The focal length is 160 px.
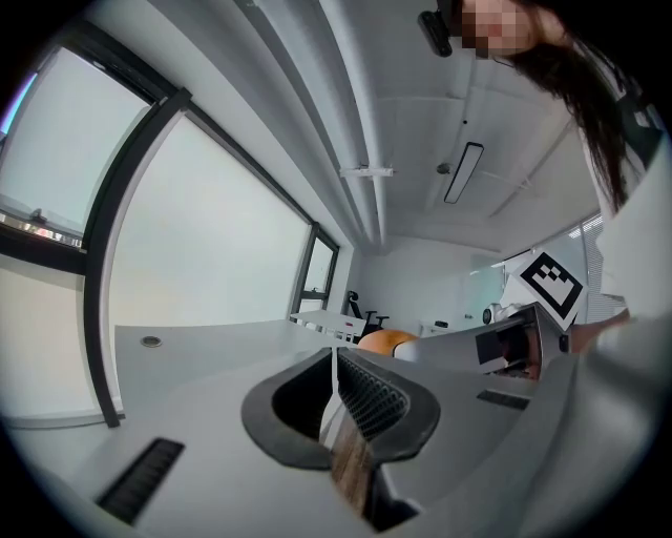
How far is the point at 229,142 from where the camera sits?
662 millimetres

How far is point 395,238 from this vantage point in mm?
3152

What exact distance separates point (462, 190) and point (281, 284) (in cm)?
270.4

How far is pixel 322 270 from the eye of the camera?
2300 millimetres

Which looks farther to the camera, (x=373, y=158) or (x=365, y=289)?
(x=365, y=289)

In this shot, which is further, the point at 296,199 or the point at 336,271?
the point at 336,271

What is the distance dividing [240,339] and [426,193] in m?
3.072

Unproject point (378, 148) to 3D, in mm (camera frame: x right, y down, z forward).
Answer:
(279, -801, 887)

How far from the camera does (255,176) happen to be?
94.6 centimetres

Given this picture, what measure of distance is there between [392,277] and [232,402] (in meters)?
3.109

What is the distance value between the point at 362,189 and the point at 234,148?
1.070m

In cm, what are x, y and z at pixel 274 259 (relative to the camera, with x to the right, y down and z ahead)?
(-53.9, -8.8, 132.4)

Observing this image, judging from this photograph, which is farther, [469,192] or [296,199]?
[469,192]

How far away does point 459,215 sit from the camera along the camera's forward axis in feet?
8.446

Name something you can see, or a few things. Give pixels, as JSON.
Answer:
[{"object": "food", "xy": [385, 339]}]

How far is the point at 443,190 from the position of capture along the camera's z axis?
2.164 m

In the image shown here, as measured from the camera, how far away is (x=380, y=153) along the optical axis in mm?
938

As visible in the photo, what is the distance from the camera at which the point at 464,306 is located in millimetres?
2628
